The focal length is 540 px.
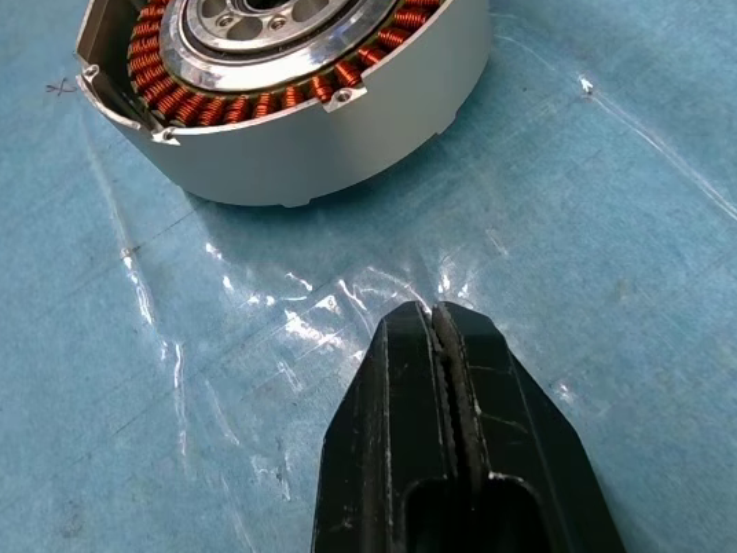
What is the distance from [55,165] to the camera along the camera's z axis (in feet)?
0.503

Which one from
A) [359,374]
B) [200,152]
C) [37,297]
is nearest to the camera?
[359,374]

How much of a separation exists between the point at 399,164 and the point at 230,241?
0.043 meters

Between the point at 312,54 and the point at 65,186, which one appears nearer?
the point at 312,54

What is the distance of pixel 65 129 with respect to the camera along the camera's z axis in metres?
0.159

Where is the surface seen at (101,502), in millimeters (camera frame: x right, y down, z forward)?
(-52, 44, 105)

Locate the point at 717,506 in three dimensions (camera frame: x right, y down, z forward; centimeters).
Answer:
(5.1, 3.4, 8.0)

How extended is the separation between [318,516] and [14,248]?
12.7 centimetres

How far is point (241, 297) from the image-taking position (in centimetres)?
11.8

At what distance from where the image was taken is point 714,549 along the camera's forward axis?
0.078 meters

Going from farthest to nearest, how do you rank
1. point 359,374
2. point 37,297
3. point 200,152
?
point 37,297 → point 200,152 → point 359,374

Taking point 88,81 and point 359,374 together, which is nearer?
point 359,374

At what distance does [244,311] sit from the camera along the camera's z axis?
0.116 m

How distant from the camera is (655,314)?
9.4 cm

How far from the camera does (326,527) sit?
0.185 ft

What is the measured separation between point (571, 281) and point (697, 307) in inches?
0.83

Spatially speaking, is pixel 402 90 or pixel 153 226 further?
pixel 153 226

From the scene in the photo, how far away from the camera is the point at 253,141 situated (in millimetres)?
100

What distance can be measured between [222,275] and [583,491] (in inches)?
3.44

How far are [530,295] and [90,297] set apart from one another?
100mm

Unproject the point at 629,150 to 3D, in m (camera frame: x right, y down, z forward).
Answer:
(0.053, -0.025, 0.109)

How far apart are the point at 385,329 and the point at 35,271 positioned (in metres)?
0.102

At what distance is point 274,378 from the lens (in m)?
0.107
